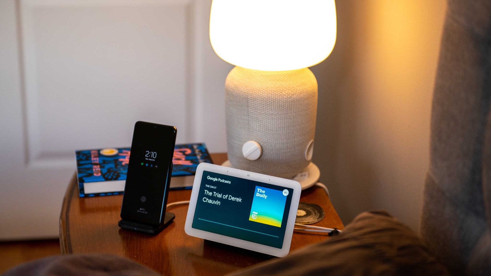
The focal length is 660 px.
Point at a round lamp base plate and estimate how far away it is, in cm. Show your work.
Pixel: (301, 176)
Edge pixels: (221, 164), (319, 176)
Size in the image = √((319 - 221)² + (176 - 164)²) = 99 px
Actual size ≈ 18.6 cm
Distance = focal length × actual size / size in the image = 660 × 18.6 / 99 = 124.0 cm
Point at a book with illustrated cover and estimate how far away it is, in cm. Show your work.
Pixel: (115, 168)
Edge pixels: (77, 174), (210, 160)
Size in the image = √((210 - 77)² + (174 - 160)²) = 134 px
Actual size ≈ 25.1 cm
Distance = focal length × actual size / size in the image = 660 × 25.1 / 134 = 123.6 cm
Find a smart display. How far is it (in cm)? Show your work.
Pixel: (243, 209)
Edge pixels: (191, 196), (293, 221)
Size in the image = √((293 - 191)² + (221 - 196)²) = 105 px
Actual size ≈ 16.1 cm
Distance = focal length × actual size / size in the image = 660 × 16.1 / 105 = 101.2 cm
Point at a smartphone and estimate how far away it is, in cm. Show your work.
Pixel: (148, 173)
Edge pixels: (141, 223), (156, 124)
Size in the image = √((156 - 141)² + (223 - 124)²) = 100 px
Actual size ≈ 16.4 cm
Distance = focal length × actual size / size in the image = 660 × 16.4 / 100 = 108.2 cm
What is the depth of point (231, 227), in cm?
101.2
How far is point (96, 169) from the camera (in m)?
1.225
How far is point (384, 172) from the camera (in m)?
1.206
